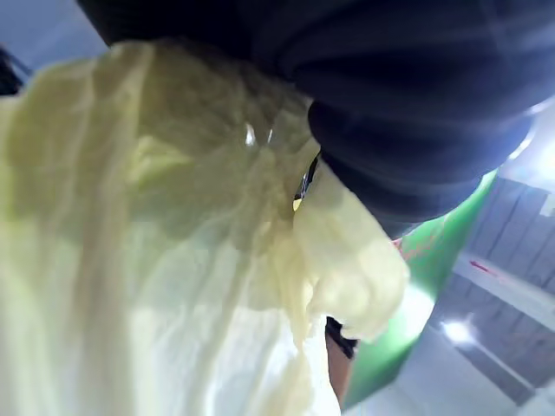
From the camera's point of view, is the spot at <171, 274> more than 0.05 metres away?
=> Yes.
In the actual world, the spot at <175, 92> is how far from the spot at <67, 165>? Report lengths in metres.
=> Around 0.049 metres.
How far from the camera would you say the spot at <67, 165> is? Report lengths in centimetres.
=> Around 9.5 centimetres.
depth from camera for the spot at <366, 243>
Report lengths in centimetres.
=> Around 9.2 centimetres.
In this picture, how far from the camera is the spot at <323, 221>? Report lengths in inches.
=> Around 3.8 inches.
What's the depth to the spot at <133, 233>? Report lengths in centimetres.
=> Around 8.7 centimetres.
